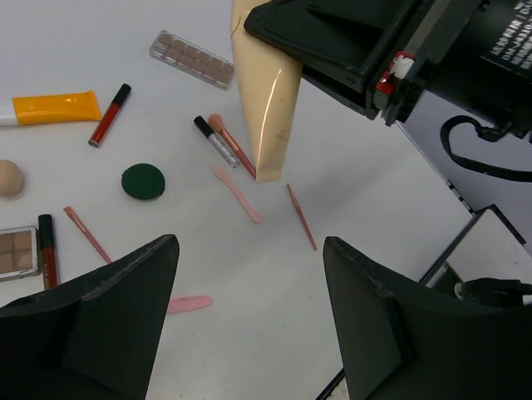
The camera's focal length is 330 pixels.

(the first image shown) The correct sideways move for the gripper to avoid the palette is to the right.
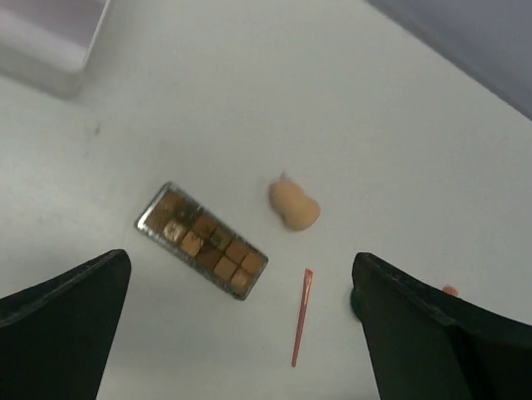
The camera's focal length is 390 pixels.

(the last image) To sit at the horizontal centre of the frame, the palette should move right.
